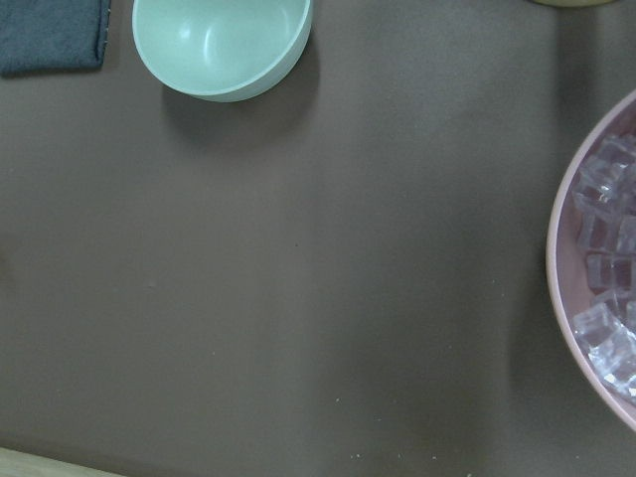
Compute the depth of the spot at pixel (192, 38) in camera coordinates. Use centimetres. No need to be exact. approximately 37 centimetres
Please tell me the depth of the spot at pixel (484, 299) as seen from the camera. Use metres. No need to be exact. approximately 0.31 metres
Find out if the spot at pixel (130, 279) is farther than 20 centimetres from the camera yes
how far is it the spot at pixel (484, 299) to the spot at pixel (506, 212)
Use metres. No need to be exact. approximately 0.06 metres
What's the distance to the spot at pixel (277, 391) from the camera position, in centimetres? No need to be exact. approximately 34 centimetres
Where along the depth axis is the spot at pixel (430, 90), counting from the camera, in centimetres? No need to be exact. approximately 33 centimetres
